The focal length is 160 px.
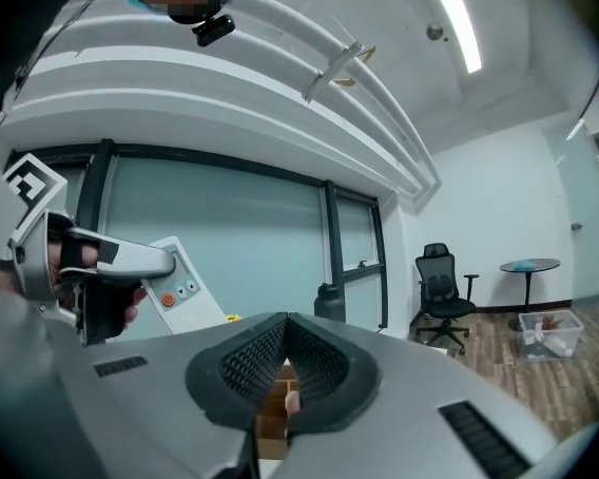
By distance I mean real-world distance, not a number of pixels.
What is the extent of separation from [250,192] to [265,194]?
115 mm

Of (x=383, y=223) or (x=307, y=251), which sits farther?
(x=383, y=223)

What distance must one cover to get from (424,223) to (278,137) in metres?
2.597

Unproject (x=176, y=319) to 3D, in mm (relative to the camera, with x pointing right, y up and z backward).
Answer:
(-124, -83, -127)

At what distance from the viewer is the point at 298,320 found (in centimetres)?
9.9

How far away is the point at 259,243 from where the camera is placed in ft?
3.488

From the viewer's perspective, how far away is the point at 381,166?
1.594 meters

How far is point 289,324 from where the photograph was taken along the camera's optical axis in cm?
10.2

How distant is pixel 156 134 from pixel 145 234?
564mm

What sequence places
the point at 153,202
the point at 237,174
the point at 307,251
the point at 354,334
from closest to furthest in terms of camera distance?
the point at 354,334, the point at 153,202, the point at 237,174, the point at 307,251

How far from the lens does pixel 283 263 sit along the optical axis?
1.150 metres

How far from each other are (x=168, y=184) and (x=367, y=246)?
6.439 feet

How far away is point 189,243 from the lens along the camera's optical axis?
0.801 meters

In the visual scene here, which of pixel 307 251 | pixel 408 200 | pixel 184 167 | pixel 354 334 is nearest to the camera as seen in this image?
pixel 354 334

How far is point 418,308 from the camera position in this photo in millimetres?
1948

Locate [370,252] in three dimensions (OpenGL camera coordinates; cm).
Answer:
(86.0, -16.1, -184.9)

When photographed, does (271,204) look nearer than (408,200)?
Yes

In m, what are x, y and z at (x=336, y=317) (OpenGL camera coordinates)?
(0.155, -0.316, -0.612)

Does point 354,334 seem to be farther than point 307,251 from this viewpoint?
No

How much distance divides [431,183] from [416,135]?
1445 millimetres

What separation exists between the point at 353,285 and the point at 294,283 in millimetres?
713

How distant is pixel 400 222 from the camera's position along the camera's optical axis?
1.733 m

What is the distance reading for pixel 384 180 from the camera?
63.20 inches
